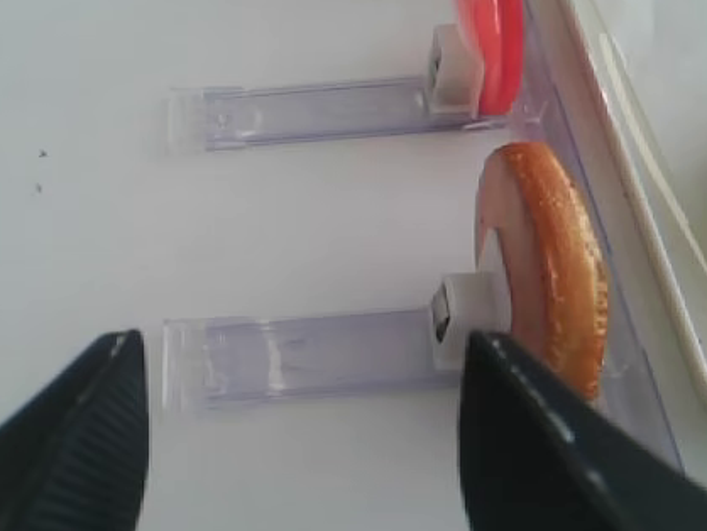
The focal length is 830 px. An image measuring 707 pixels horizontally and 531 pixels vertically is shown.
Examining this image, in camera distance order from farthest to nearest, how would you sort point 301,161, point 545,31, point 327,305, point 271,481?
point 545,31
point 301,161
point 327,305
point 271,481

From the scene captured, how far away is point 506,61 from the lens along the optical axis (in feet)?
1.123

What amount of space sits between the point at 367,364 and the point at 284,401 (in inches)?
1.40

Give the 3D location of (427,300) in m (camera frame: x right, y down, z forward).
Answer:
(0.030, 0.014, 0.349)

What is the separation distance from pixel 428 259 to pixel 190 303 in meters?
0.103

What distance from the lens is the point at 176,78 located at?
409 millimetres

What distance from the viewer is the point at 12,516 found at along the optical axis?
2.83 inches

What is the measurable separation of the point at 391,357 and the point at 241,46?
7.36 inches

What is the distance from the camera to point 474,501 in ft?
0.379

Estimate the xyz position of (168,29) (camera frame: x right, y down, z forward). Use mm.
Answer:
(-98, -125, 426)

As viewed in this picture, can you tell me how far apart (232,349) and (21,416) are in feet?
0.812

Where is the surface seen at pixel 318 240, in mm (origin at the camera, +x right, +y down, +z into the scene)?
(-15, -11, 363)

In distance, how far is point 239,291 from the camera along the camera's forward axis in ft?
1.149

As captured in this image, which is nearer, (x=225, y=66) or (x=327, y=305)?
(x=327, y=305)

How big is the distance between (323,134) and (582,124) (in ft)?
0.400

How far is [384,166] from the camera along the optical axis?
38.3 centimetres

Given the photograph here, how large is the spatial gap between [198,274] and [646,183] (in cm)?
20.3

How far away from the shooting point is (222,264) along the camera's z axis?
1.169 ft

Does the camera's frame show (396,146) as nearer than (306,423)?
No

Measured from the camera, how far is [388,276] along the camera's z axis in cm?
35.4

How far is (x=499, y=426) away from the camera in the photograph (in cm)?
10.3

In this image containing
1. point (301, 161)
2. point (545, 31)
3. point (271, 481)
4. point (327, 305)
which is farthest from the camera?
point (545, 31)

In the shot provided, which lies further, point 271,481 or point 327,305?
point 327,305
